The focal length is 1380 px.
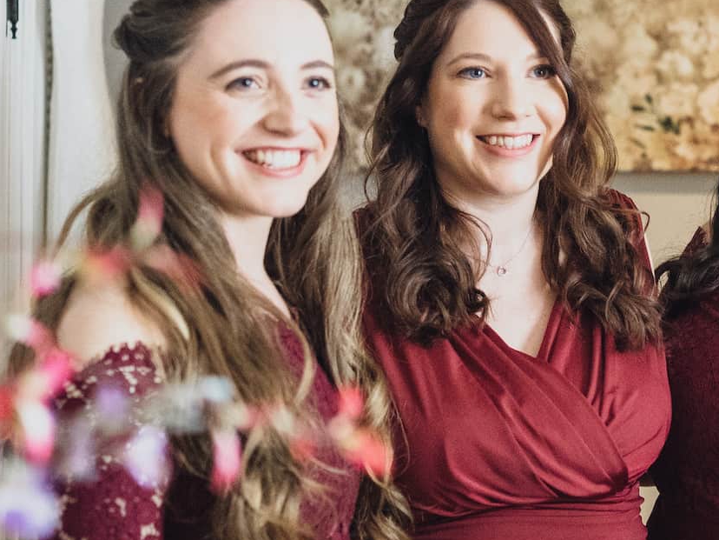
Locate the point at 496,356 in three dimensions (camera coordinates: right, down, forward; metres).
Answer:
(0.17, 0.11, 1.70)

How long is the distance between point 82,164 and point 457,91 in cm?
90

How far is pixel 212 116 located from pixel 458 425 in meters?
0.50

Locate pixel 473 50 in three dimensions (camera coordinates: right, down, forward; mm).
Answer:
(144, -276, 1722)

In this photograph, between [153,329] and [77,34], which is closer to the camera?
[153,329]

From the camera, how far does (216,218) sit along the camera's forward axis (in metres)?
1.43

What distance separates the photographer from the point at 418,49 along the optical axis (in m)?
1.77

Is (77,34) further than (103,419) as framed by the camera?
Yes

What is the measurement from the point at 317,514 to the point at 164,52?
1.60ft

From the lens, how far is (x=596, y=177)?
1880 mm

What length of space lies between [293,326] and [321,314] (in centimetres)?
11

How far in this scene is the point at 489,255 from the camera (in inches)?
71.5

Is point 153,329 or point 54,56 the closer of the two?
point 153,329

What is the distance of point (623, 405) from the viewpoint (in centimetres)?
171

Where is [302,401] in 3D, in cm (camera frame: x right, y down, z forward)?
(-6, 13, 138)

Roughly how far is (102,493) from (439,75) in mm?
768

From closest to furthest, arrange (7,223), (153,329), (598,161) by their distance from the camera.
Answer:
(153,329) < (598,161) < (7,223)

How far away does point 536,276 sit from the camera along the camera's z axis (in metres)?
1.83

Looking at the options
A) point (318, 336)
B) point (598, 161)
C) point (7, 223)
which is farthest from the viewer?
point (7, 223)

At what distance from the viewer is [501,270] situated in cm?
182

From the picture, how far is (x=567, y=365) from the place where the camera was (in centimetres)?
173

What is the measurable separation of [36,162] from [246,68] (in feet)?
3.60

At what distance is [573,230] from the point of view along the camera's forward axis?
6.01 ft
